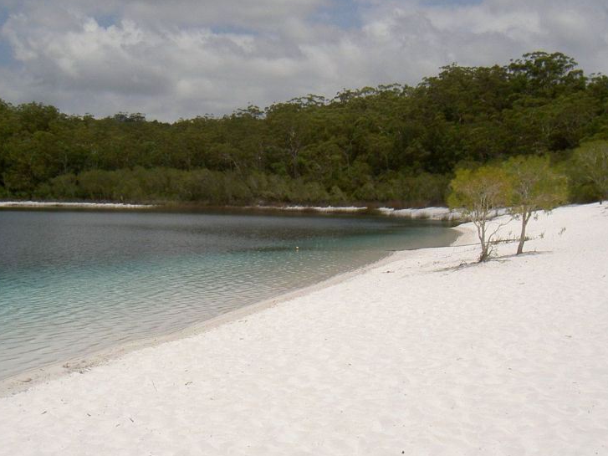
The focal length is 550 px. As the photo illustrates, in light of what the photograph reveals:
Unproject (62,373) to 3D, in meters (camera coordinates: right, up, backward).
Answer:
(-3.84, -2.32, -8.47)

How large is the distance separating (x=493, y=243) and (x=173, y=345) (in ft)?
41.3

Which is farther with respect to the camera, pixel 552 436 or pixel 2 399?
pixel 2 399

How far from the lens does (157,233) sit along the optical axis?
41.6 m

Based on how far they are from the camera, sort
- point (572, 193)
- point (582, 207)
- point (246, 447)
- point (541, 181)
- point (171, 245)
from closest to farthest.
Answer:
point (246, 447), point (541, 181), point (171, 245), point (582, 207), point (572, 193)

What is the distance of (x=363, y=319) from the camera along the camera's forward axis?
11.1 meters

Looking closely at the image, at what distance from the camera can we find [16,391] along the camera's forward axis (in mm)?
7631

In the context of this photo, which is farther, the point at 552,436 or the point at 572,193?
the point at 572,193

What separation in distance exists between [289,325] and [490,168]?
9.98 metres

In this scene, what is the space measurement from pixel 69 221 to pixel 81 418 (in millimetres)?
57015

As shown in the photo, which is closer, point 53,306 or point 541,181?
point 53,306

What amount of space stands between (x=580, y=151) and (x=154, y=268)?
4832cm

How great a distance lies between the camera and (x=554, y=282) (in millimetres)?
13383

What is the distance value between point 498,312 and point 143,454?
759cm

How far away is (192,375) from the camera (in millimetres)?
7879

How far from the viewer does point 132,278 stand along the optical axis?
19.7m

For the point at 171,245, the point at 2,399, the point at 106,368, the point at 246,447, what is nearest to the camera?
the point at 246,447

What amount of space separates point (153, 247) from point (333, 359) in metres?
24.8

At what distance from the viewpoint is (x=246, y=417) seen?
20.2ft

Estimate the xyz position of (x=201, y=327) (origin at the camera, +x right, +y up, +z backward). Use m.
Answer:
(-2.23, -2.18, -11.85)

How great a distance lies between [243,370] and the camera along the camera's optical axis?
8.03 meters

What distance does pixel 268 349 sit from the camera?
9.18 metres

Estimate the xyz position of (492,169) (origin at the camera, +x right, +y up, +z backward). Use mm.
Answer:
(5828, 1821, -17593)
